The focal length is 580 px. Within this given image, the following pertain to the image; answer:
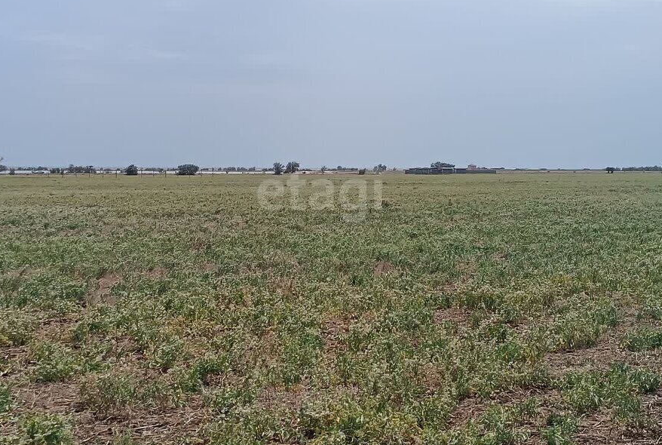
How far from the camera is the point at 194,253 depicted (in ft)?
53.8

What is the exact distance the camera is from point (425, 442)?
200 inches

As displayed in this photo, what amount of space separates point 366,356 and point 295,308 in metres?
2.81

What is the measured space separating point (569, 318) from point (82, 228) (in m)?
19.3

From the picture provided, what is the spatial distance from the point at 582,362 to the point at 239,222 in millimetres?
19610

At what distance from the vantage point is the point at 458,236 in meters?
19.8

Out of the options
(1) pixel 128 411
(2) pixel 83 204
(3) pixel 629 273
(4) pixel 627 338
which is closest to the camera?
(1) pixel 128 411

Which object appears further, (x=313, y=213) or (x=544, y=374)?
(x=313, y=213)

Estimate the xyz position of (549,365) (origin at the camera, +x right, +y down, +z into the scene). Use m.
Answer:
(2.70, 1.77, 7.21)

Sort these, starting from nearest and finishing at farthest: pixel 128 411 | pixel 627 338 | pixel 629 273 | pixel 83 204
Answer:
pixel 128 411, pixel 627 338, pixel 629 273, pixel 83 204

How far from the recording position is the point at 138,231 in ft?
70.9

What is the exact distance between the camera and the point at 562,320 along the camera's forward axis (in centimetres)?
892

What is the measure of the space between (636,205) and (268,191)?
30.4 metres

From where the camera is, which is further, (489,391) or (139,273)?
(139,273)

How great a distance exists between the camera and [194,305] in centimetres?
1010

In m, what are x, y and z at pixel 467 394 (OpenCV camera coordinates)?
(1.47, 1.85, 6.25)

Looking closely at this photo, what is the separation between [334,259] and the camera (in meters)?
15.2

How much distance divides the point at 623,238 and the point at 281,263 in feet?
36.1

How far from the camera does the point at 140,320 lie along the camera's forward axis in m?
9.21

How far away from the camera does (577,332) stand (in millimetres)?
8226

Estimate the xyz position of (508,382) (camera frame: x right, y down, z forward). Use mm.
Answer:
(1976, 1785, 6485)

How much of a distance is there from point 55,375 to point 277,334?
3046 mm
